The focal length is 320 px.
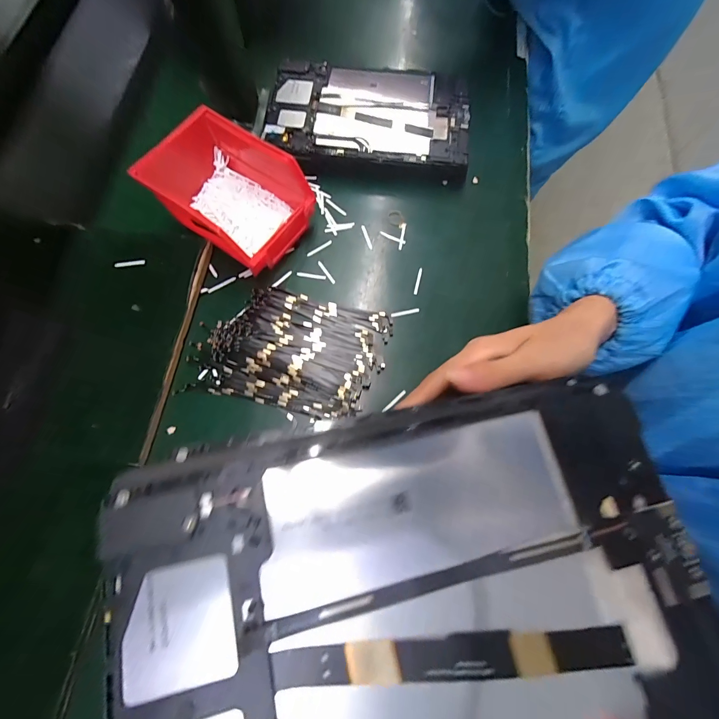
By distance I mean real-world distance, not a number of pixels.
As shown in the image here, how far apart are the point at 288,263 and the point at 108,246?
0.198 metres

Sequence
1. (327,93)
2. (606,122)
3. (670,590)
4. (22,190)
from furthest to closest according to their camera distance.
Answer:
(22,190)
(606,122)
(327,93)
(670,590)

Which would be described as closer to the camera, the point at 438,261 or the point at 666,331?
the point at 666,331

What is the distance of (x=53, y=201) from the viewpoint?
4.070 feet

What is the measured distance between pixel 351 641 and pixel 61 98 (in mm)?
1723

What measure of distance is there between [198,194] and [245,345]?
0.190 metres

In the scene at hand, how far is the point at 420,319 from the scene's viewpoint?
1.126 feet

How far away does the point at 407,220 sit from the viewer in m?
0.377

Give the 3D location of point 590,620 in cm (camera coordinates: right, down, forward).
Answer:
(9.6, 10.8, 13.4)

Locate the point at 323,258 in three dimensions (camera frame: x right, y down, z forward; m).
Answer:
(-0.040, -0.113, 0.362)

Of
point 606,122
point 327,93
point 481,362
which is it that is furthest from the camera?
point 606,122

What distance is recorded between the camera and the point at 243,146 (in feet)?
1.099

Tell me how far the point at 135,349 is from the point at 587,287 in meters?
0.401

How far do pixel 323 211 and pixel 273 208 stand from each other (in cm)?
5.7

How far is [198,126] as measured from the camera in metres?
0.336

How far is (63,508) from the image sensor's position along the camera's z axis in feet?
0.893

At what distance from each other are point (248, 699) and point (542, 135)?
809 millimetres

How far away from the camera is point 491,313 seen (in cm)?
34.7

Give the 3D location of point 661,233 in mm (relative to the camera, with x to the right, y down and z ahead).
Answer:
(249, -104, 267)

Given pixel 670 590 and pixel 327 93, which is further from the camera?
pixel 327 93

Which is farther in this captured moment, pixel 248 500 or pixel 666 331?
pixel 666 331

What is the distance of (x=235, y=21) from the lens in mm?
345

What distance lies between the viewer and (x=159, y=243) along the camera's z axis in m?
0.354
